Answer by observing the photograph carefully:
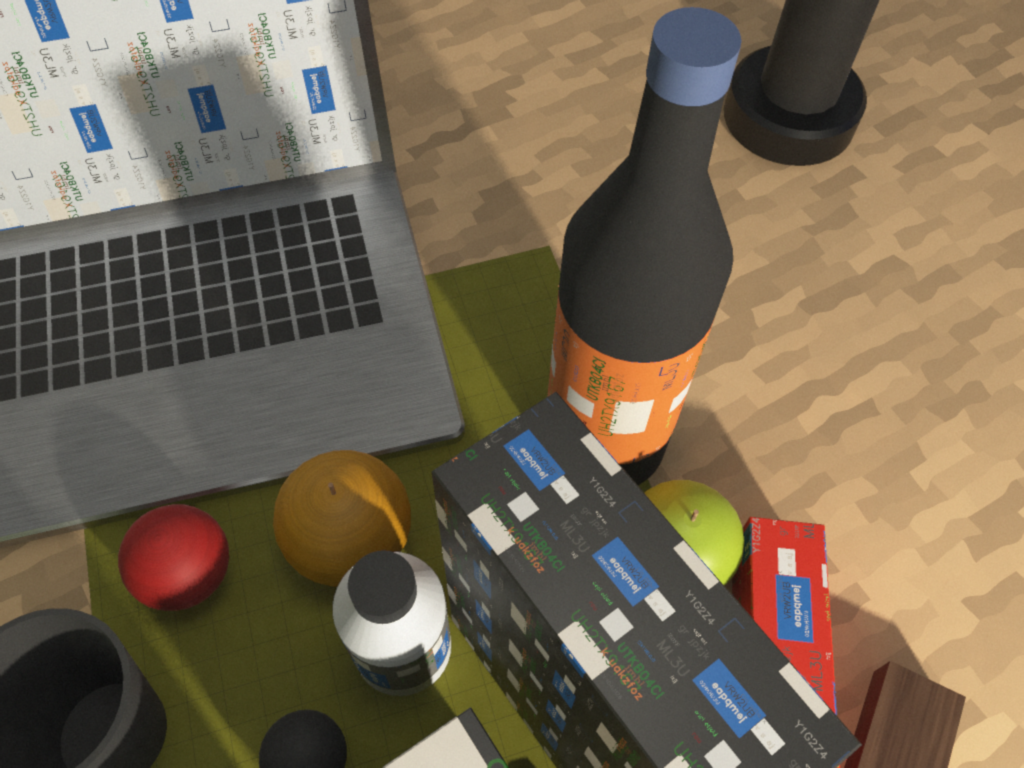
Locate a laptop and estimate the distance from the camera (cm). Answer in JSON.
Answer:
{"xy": [200, 257], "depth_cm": 62.3}

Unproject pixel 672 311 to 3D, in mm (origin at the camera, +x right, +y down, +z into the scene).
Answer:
(68, -31, 394)

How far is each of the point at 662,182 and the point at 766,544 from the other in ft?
0.74

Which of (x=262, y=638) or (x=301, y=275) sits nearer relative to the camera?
(x=262, y=638)

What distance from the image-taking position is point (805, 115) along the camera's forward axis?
26.33 inches

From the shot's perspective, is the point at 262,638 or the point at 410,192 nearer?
the point at 262,638

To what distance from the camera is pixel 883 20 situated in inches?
30.48

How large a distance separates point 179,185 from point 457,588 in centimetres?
36.2

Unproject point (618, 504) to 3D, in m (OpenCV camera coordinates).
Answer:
(0.039, 0.044, 0.338)

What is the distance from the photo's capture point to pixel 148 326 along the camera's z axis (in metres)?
0.59

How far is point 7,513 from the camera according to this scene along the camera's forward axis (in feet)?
1.74

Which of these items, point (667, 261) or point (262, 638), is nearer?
point (667, 261)

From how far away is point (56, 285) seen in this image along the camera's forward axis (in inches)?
24.00

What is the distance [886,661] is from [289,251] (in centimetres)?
44.6

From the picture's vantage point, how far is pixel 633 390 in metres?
0.45

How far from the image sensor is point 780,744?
11.73 inches

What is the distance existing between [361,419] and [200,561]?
0.13m

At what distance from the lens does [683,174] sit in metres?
0.35
